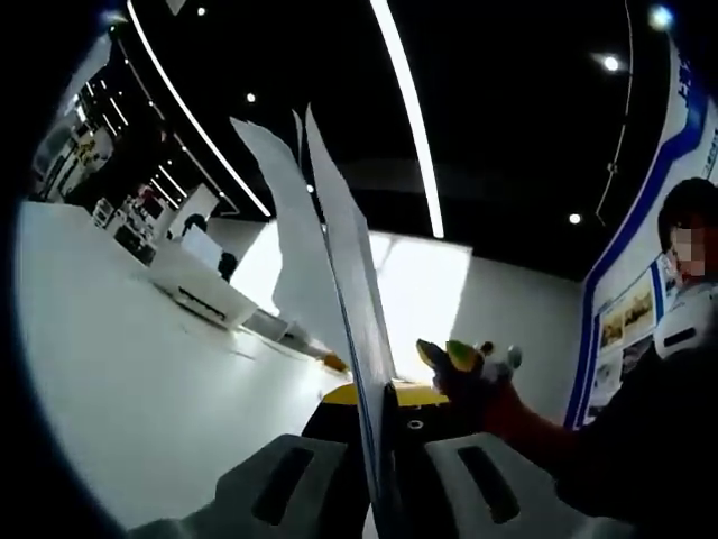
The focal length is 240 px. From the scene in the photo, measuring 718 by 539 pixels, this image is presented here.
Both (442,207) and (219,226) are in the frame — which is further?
(219,226)

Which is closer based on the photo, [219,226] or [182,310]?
[182,310]

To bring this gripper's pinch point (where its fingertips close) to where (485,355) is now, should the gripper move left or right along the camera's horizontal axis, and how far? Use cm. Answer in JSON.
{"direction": "right", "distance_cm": 17.1}

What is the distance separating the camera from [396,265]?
10.202 feet

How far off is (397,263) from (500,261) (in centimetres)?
135.1

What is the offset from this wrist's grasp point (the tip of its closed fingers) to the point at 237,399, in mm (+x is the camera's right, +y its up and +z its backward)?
(-179, -115, -106)

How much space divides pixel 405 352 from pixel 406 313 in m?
0.455

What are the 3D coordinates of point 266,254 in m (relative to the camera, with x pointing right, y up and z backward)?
(-2.112, 0.299, -4.097)

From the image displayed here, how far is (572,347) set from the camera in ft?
5.979

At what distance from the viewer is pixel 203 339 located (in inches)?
15.24

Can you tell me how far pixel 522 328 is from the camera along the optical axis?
7.119 ft

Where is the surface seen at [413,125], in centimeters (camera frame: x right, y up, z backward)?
(27.7, 116.1, -163.0)

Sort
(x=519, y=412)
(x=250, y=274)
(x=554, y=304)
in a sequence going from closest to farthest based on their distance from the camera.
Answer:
(x=519, y=412) → (x=554, y=304) → (x=250, y=274)

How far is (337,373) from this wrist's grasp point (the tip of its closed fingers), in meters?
1.436

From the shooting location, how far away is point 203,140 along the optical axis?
124.30 inches

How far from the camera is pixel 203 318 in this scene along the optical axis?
600mm

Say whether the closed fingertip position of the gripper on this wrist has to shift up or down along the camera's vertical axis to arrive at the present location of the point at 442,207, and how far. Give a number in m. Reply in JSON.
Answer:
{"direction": "up", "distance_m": 0.853}

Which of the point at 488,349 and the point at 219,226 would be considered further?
the point at 219,226

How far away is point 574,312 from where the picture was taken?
2008 millimetres

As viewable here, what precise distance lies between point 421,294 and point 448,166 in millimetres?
1507

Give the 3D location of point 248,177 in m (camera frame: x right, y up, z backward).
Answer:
(-2.465, 1.744, -3.745)

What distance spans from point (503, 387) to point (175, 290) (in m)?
0.884

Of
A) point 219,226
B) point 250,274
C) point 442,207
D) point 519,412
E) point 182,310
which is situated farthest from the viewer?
point 219,226

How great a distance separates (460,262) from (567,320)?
1546 mm

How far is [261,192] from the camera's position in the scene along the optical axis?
4035 mm

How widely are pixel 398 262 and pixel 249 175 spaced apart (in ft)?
10.445

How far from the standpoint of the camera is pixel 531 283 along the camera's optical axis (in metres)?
2.401
